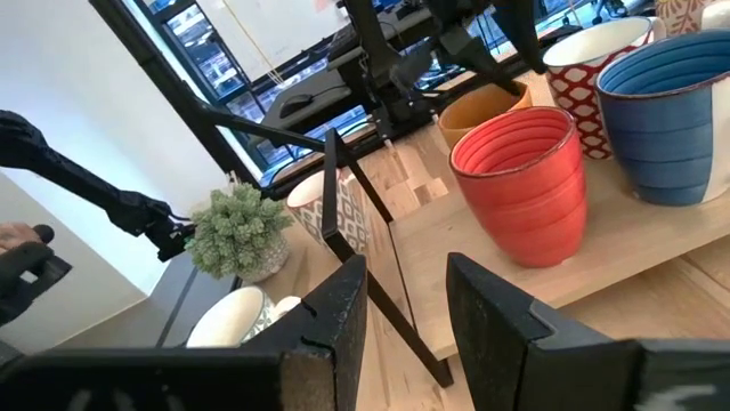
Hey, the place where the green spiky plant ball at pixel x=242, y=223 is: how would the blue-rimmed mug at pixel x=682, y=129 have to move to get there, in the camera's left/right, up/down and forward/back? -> 37.1 cm left, 7.1 cm down, 28.4 cm forward
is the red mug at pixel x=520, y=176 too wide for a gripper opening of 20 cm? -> nope
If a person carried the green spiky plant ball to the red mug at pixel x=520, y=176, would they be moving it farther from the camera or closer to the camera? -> closer
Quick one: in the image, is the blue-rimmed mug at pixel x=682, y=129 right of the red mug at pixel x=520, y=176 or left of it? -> right
